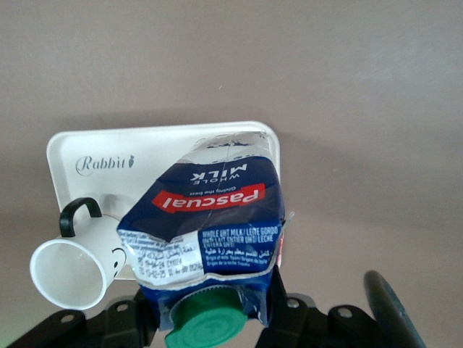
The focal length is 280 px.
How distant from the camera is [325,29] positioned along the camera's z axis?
12.22 inches

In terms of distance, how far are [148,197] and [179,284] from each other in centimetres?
5.1

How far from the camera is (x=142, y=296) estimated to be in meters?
0.12

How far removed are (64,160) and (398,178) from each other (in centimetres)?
43.7

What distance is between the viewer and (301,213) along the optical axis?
1.213ft

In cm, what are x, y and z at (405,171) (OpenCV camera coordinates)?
(21.2, -0.5, 34.2)

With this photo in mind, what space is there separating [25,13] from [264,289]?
1.401 feet

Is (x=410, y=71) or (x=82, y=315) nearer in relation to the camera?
(x=82, y=315)

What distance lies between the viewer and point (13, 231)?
42.5 cm

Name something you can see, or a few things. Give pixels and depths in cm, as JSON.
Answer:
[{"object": "milk", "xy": [209, 225], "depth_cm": 11.0}]

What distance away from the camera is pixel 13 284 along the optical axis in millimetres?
452

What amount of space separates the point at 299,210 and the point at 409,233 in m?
0.15

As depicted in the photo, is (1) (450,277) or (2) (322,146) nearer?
(2) (322,146)

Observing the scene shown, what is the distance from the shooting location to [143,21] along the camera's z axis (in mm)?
328

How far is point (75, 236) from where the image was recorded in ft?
1.06

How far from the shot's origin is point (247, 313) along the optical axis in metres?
0.13

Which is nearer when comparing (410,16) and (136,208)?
(136,208)

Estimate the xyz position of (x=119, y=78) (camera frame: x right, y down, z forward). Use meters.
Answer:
(-0.142, -0.121, 0.348)
